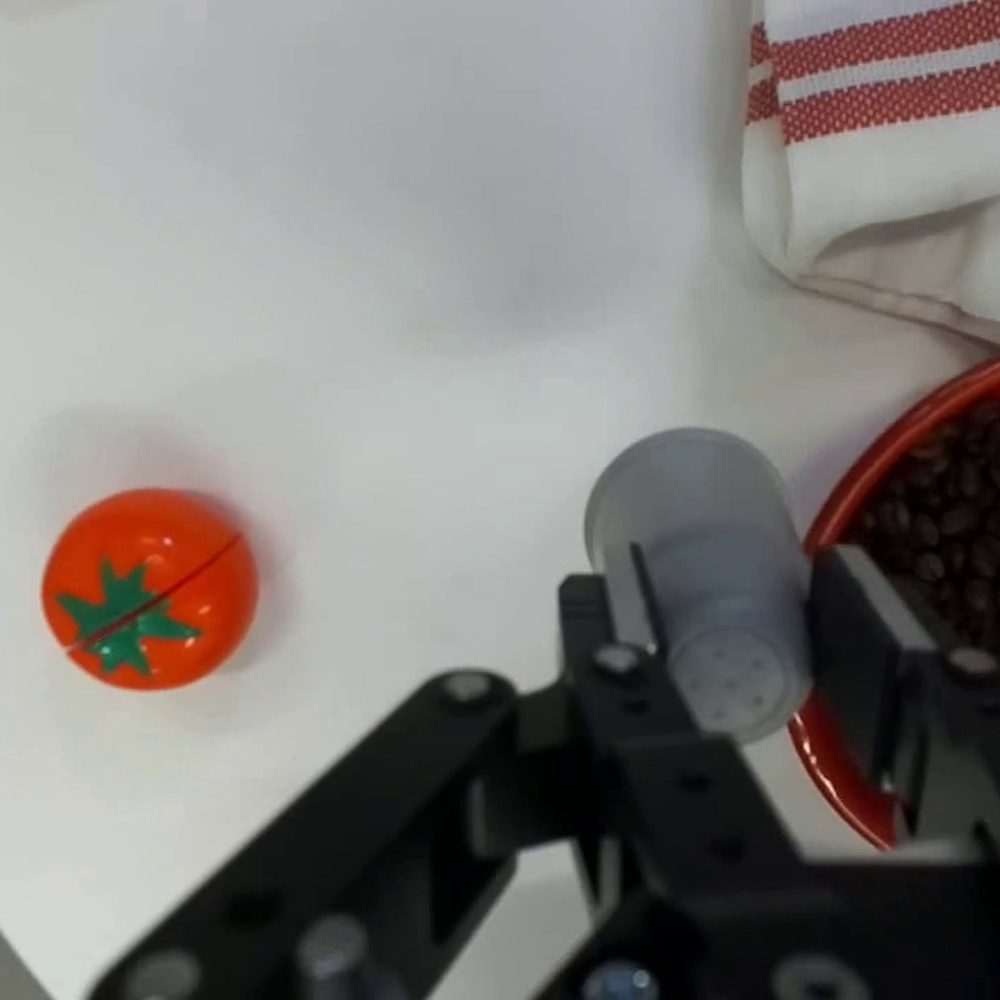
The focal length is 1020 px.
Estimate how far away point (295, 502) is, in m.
0.313
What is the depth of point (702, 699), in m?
0.169
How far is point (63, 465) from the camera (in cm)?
31.3
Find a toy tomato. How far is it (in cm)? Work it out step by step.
Pixel: (147, 588)
Opposite edges: (150, 489), (150, 688)
Size in the image = 688 - 489 = 199 px
Real size ~ 5.6 cm
Depth = focal length * real size / size in the image = 1020 * 5.6 / 199 = 28.7 cm
